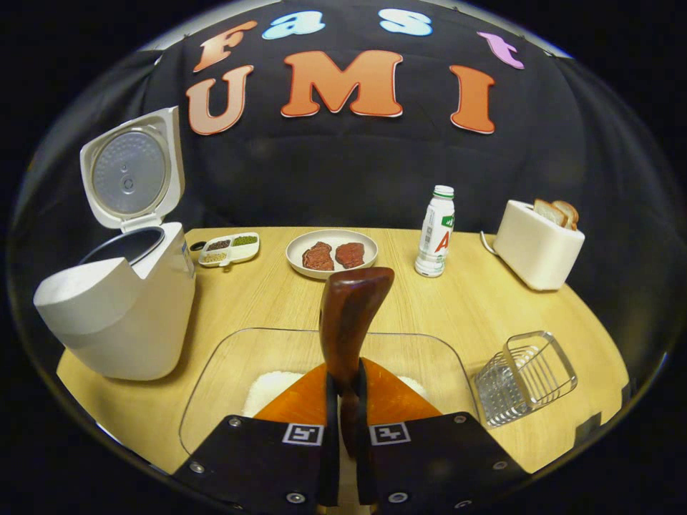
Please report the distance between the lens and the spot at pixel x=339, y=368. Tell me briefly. 4.1 in from the camera.
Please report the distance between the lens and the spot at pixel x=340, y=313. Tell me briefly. 3.4 in from the camera.
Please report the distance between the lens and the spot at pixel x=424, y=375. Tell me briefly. 9.3 in from the camera.
